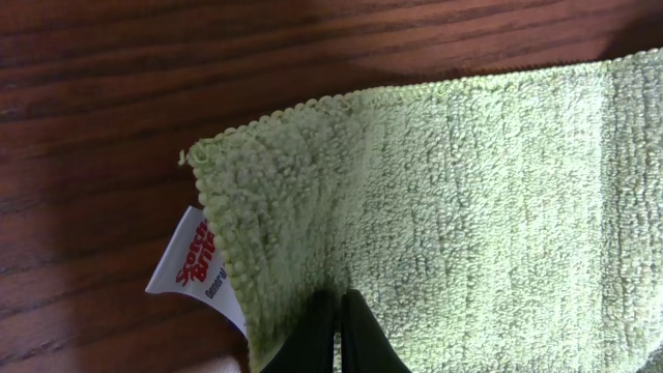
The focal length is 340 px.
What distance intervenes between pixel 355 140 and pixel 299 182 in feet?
0.064

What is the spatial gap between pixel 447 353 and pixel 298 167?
7.8cm

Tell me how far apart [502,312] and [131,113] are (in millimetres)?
125

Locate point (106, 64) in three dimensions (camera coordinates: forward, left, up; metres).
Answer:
(0.075, 0.051, 0.027)

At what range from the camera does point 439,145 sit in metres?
0.100

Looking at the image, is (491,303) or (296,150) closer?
(296,150)

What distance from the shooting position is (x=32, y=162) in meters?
0.073

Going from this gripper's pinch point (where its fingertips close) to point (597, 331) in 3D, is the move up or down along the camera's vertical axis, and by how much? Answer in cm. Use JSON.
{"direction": "down", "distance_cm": 2.0}

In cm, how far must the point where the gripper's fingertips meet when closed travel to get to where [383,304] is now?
1.7

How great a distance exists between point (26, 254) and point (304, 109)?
0.071m

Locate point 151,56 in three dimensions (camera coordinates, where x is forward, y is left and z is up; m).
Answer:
(0.077, 0.042, 0.030)

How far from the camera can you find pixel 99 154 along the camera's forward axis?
0.250 ft

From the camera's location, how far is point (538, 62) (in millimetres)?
111

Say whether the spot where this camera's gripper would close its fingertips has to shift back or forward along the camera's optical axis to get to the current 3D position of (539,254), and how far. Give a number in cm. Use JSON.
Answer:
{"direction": "forward", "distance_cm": 2.0}

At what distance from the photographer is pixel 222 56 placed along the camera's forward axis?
0.082 meters

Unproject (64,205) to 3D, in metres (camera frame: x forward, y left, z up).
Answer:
(0.075, 0.061, -0.004)

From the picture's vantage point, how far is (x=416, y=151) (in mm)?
98

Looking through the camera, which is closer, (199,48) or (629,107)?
(199,48)

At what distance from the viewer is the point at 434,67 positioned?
100 mm

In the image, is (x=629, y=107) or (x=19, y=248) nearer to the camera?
(x=19, y=248)

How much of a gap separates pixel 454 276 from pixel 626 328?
0.261ft

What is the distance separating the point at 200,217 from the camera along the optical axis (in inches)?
3.25

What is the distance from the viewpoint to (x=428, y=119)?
98 millimetres

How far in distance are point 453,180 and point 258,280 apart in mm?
63

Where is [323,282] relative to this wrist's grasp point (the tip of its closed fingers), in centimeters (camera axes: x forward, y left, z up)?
(0.2, 0.2, 0.6)
